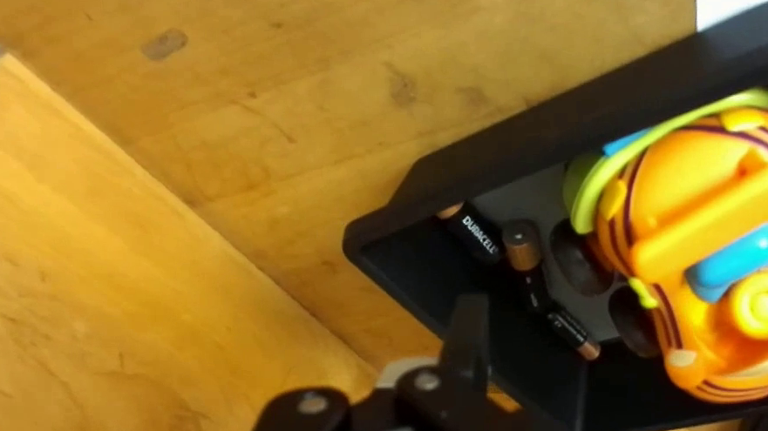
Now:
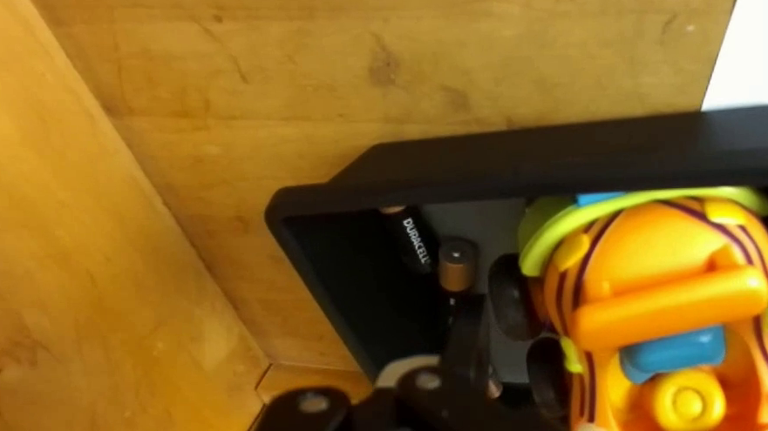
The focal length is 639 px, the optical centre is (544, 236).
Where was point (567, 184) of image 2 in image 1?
[590, 139]
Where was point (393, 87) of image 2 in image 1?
[416, 104]
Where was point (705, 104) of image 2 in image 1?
[700, 25]
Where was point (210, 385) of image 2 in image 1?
hidden
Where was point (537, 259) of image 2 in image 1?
[586, 216]
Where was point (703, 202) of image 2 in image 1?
[720, 116]
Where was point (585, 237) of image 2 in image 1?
[621, 182]
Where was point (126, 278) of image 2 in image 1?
[249, 341]
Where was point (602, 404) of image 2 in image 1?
[686, 329]
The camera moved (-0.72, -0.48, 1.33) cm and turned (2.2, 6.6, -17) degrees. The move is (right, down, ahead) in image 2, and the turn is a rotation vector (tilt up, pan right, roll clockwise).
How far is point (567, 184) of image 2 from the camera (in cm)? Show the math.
Same point in image 1: (590, 139)
Lens distortion: small
With the camera's turn undone = (590, 139) rotated by (-2.2, -6.6, 17) degrees = (540, 171)
Parallax in x = 540 − 567 = -27 px
Pixels from centre = 540 − 544 = -4 px
Depth = (focal length × move right − pixels from centre × move ahead) ÷ parallax = (639 × (-0.72) − (-4) × 1.33) ÷ (-27) = (-460.08 − (-5.32)) ÷ (-27) = -454.76 ÷ (-27) = 16.8 cm
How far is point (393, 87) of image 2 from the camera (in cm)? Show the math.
Same point in image 1: (416, 104)
Lens distortion: small
With the camera's turn undone = (416, 104) rotated by (-2.2, -6.6, 17) degrees = (382, 83)
Parallax in x = 382 − 393 = -11 px
Pixels from centre = 382 − 544 = -162 px
Depth = (focal length × move right − pixels from centre × move ahead) ÷ parallax = (639 × (-0.72) − (-162) × 1.33) ÷ (-11) = (-460.08 − (-215.46)) ÷ (-11) = -244.62 ÷ (-11) = 22.2 cm
